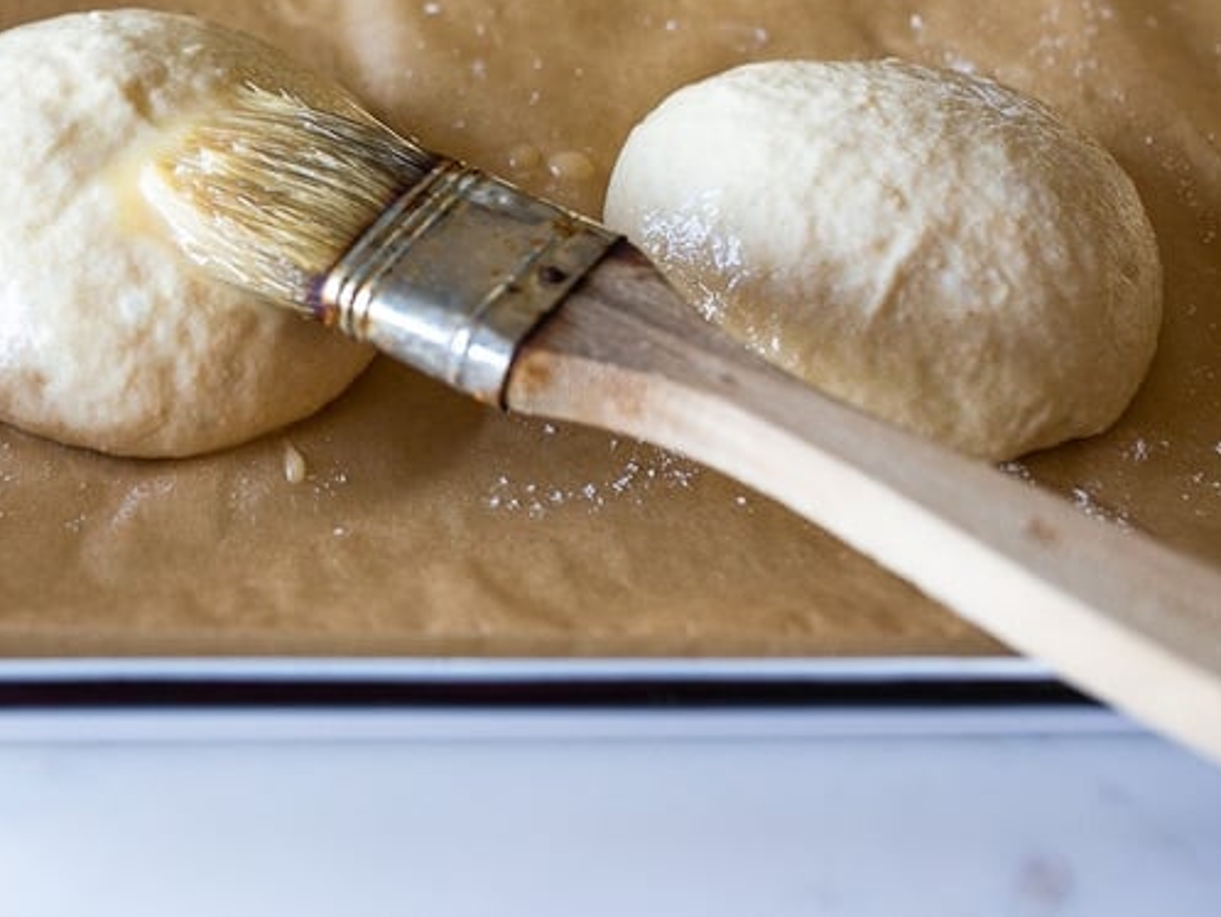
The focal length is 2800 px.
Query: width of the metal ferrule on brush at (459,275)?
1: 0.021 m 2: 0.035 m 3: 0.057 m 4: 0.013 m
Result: 2
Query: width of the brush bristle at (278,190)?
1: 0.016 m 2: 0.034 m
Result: 2
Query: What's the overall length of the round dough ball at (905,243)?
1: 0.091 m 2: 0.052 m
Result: 1
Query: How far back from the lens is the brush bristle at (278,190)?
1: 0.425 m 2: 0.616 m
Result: 1
